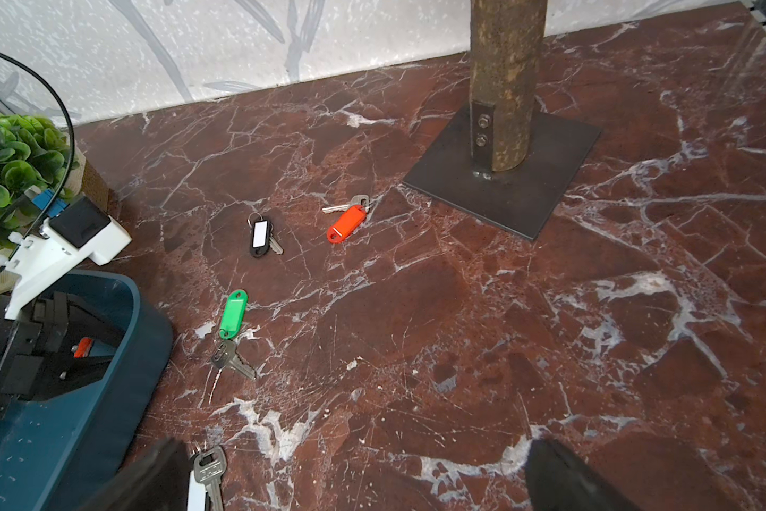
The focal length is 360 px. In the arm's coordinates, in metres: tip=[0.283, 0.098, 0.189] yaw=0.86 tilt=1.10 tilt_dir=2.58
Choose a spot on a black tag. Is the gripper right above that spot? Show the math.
Black tag: pixel (263, 226)
Spot straight below the gripper: (432, 493)
Gap right in the picture ≈ -0.160 m
Gap up in the picture ≈ 0.234 m
Picture right, in the arm's axes = (cos(yaw), sin(yaw)) = (cos(0.86), sin(0.86)) = (0.652, 0.758)
Picture up, in the arm's axes = (-sin(yaw), cos(yaw)) = (-0.758, 0.652)
Move = gap right · picture right + gap up · picture up = -0.160 · (0.652, 0.758) + 0.234 · (-0.758, 0.652) = (-0.282, 0.031) m
Target = tip + move = (0.283, 0.098) + (-0.282, 0.031) = (0.001, 0.129) m
Length of the move = √((-0.282)² + 0.031²) = 0.284 m
Lined up (within 0.02 m)? 0.284 ≥ 0.02, so no
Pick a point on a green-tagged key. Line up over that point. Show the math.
Green-tagged key: pixel (231, 323)
Spot straight below the gripper: (432, 493)
Gap right in the picture ≈ -0.178 m
Gap up in the picture ≈ 0.129 m
Picture right, in the arm's axes = (cos(yaw), sin(yaw)) = (cos(0.86), sin(0.86)) = (0.652, 0.758)
Picture up, in the arm's axes = (-sin(yaw), cos(yaw)) = (-0.758, 0.652)
Move = gap right · picture right + gap up · picture up = -0.178 · (0.652, 0.758) + 0.129 · (-0.758, 0.652) = (-0.214, -0.051) m
Target = tip + move = (0.283, 0.098) + (-0.214, -0.051) = (0.069, 0.047) m
Length of the move = √((-0.214)² + (-0.051)²) = 0.220 m
Lined up already (within 0.02 m)? 0.220 ≥ 0.02, so no
